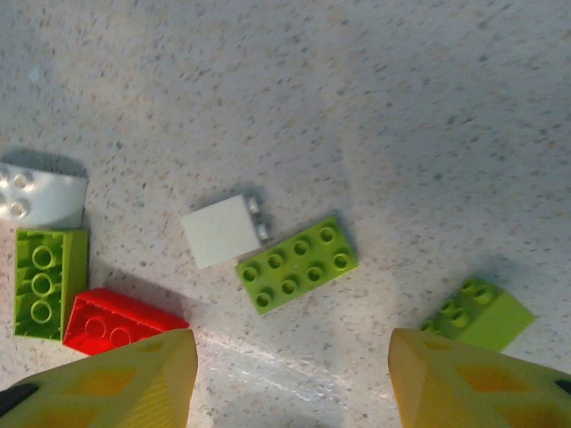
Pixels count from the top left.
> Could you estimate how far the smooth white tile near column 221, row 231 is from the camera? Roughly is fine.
19 cm
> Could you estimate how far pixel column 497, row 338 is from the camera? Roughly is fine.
16 cm
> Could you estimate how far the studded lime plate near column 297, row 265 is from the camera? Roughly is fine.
19 cm
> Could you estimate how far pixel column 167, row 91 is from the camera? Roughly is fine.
21 cm
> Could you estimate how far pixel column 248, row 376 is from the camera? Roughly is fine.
21 cm
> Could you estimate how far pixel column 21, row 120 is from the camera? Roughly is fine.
22 cm
